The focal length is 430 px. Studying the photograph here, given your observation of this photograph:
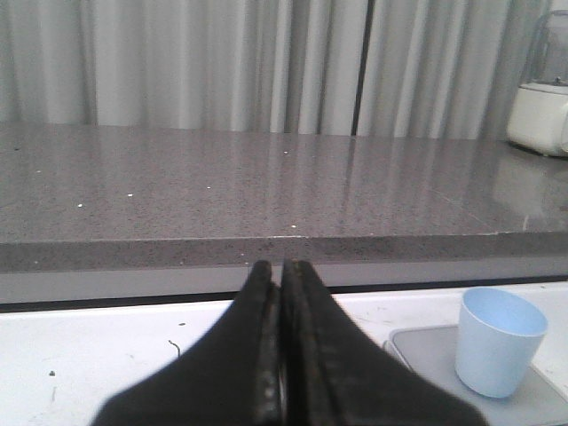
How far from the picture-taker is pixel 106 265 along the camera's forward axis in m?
0.545

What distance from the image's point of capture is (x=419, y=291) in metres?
0.663

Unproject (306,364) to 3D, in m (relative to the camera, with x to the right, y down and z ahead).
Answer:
(0.004, 0.030, 0.076)

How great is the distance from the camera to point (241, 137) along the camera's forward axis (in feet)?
3.617

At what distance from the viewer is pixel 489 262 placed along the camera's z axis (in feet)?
2.241

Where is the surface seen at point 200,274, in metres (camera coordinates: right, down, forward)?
(-0.113, 0.108, 0.580)

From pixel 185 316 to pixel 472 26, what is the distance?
112.5 centimetres

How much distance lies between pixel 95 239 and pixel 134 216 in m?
0.079

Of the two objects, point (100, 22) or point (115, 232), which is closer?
point (115, 232)

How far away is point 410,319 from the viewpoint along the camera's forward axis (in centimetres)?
59.3

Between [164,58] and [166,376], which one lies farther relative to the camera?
[164,58]

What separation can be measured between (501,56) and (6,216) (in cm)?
127.2

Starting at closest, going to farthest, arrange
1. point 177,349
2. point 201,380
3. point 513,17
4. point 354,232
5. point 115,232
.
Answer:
point 201,380 → point 177,349 → point 115,232 → point 354,232 → point 513,17

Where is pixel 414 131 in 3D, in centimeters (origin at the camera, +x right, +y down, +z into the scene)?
(38.5, -18.3, 130.0)

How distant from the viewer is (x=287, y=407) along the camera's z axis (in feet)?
0.291

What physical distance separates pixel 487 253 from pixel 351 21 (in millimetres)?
722

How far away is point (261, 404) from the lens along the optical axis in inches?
2.41

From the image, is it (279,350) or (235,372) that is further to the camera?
(279,350)

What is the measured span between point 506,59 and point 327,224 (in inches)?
38.06

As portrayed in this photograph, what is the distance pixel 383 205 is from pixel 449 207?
0.387 feet

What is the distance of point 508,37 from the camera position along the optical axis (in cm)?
124.4

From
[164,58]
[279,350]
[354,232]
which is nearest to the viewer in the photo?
[279,350]

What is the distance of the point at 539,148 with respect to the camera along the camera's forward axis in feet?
3.834
